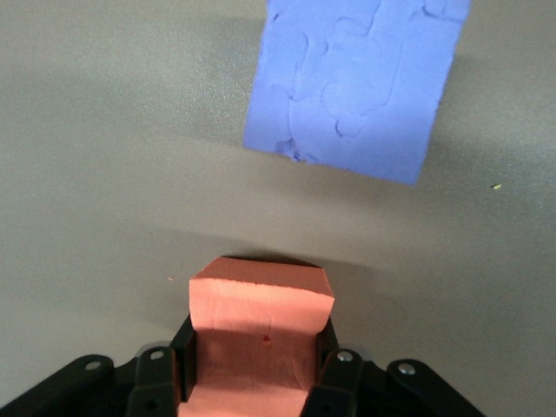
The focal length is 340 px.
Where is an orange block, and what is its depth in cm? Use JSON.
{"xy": [259, 313], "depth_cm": 12.9}
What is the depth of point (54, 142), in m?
0.189
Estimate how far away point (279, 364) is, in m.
0.131
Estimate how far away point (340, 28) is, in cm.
10.6
